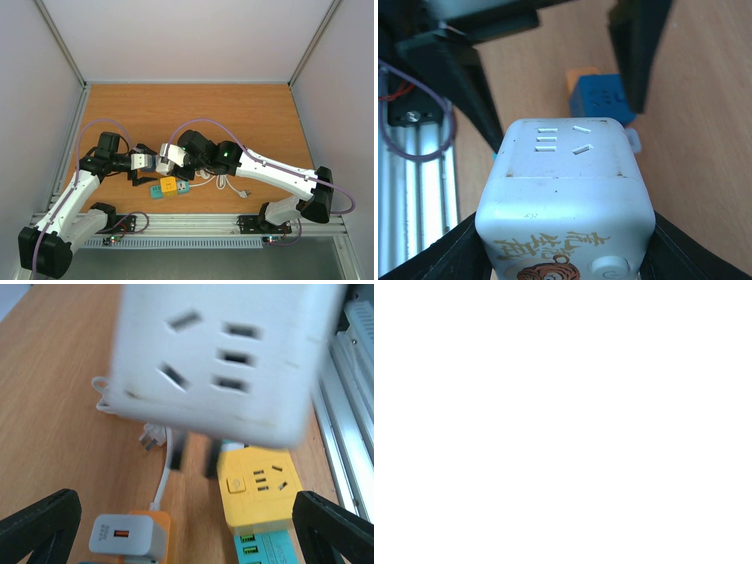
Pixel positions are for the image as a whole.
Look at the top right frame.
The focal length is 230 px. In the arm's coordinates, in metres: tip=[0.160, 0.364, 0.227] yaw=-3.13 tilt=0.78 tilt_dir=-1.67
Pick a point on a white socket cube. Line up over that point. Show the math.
White socket cube: at (564, 175)
Spot straight below the gripper: (565, 219)
Gap right in the picture ≈ -0.003 m
Gap up in the picture ≈ 0.014 m
Picture right, in the arm's axes = (cos(yaw), sin(yaw)) = (cos(-3.13), sin(-3.13)) = (-1.000, -0.012)
Picture up, in the arm's axes = (-sin(yaw), cos(yaw)) = (0.012, -1.000)
Move = gap right × picture right + gap up × picture up = -0.003 × (-1.000, -0.012) + 0.014 × (0.012, -1.000) = (0.003, -0.014) m
Target = tip + move = (0.160, 0.364) + (0.003, -0.014) = (0.163, 0.350) m
Distance to move = √(0.003² + (-0.014)²) = 0.014 m
Already lined up (within 0.02 m)? 0.014 < 0.02, so yes
